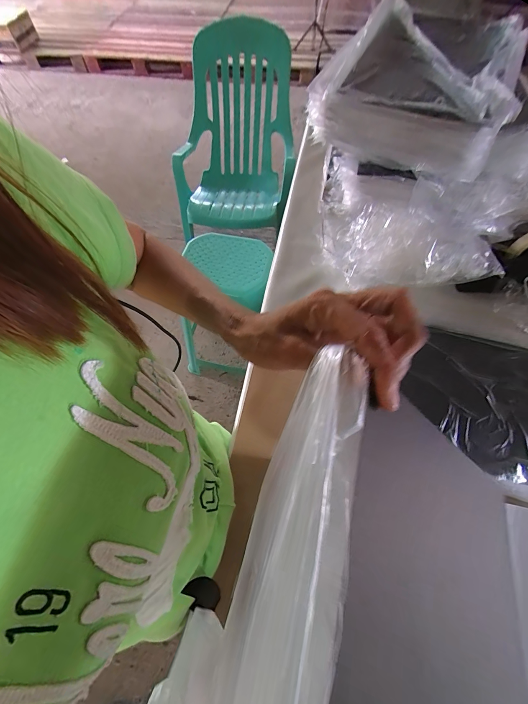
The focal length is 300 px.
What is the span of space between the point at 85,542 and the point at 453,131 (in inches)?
27.29

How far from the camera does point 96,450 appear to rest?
171 mm

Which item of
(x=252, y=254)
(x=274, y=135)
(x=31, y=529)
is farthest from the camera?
(x=274, y=135)

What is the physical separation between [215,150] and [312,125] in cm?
160.4

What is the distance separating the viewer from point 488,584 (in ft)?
1.229

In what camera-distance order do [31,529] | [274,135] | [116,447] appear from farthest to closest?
[274,135] → [116,447] → [31,529]

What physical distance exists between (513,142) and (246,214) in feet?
4.229

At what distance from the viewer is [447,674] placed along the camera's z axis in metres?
0.338

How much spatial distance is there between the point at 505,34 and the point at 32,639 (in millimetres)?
1027

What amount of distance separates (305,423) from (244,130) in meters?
2.150

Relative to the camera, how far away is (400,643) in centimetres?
36.5

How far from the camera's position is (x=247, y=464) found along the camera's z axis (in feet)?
1.484

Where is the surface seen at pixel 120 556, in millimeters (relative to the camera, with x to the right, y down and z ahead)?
(-90, 127, 175)

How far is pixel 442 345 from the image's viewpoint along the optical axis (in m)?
0.550

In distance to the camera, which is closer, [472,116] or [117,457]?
[117,457]

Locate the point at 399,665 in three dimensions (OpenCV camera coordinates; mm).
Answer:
(165, 387, 351)

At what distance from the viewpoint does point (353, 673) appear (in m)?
0.350

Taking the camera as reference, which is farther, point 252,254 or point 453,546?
point 252,254

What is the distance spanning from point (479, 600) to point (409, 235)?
0.567 metres

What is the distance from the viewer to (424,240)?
1.813 ft

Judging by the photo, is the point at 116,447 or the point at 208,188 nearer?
the point at 116,447

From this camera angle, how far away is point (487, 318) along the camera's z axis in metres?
0.585

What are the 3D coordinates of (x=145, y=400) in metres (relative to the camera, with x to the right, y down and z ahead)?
(-0.082, 0.034, 0.200)
